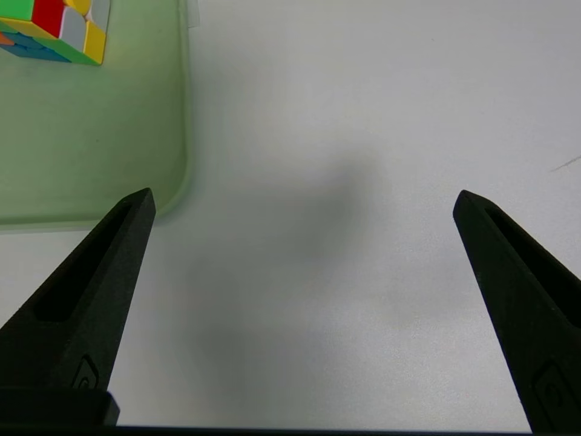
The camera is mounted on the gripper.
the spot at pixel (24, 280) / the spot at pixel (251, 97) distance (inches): 6.9
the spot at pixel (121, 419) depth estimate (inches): 8.9
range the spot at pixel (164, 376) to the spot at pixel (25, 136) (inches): 6.5
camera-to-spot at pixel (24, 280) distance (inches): 9.0
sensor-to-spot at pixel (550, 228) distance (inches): 8.3
